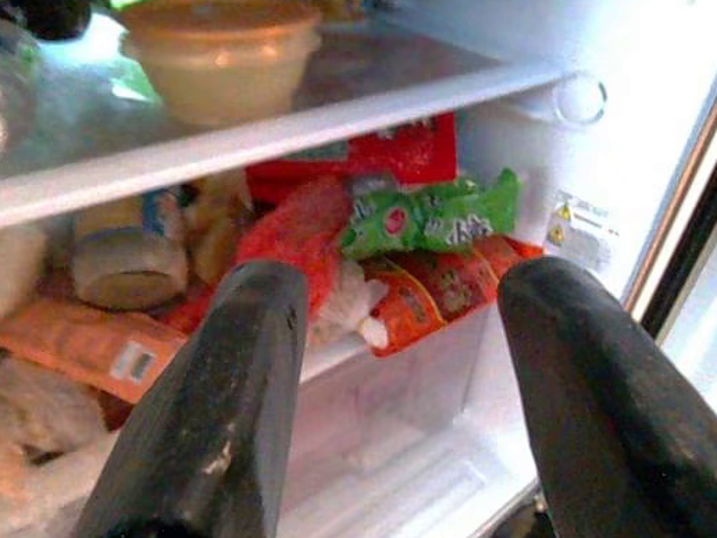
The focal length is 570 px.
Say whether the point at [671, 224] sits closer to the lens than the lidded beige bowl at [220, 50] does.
no

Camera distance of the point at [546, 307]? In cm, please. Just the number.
8.4

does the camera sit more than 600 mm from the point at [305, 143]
no

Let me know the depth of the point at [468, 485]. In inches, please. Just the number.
26.8

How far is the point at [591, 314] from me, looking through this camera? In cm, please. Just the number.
7.7

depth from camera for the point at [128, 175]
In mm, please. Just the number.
280

